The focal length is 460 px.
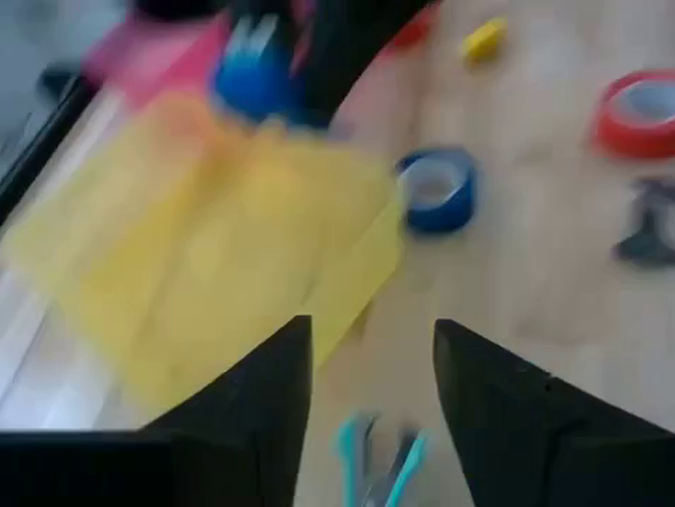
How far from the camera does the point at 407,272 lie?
1.003ft

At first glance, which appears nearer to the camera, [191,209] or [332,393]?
[332,393]

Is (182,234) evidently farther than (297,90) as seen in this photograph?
Yes

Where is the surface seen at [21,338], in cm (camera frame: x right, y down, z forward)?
(-26.0, 7.0, 36.7)

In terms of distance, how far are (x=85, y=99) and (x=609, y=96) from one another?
556 millimetres

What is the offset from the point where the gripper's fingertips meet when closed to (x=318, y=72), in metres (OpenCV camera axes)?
(-0.014, -0.069, 0.013)

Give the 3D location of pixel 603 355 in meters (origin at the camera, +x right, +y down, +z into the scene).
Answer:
(0.143, 0.055, 0.244)

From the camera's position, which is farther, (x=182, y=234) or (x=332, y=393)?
(x=182, y=234)

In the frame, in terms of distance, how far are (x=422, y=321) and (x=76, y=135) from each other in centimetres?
46.2

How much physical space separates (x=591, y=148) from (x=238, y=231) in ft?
0.881

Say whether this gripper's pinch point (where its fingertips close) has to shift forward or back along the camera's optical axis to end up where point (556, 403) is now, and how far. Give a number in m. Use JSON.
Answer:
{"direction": "back", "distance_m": 0.044}

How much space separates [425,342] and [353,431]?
0.229ft

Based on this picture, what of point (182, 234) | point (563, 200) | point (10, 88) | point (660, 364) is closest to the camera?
point (660, 364)

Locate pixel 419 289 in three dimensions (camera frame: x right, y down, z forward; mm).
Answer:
(53, 23, 296)

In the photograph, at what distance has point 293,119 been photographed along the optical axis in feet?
0.394

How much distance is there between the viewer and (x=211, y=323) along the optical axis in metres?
0.325

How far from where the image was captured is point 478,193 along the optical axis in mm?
326

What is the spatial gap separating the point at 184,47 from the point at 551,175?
45.8cm

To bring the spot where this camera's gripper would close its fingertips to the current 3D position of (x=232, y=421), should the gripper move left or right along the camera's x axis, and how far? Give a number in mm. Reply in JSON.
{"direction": "left", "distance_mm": 23}

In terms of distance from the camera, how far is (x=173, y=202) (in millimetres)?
410

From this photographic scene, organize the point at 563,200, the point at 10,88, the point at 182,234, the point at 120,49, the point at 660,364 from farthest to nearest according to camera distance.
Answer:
the point at 10,88 → the point at 120,49 → the point at 182,234 → the point at 563,200 → the point at 660,364

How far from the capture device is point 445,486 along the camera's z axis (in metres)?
0.230

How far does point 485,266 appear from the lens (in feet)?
0.959

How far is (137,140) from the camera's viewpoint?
0.393 m

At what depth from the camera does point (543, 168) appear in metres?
0.322

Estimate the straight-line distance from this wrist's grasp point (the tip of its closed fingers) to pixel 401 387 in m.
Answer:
0.167

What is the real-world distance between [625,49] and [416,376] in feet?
1.031
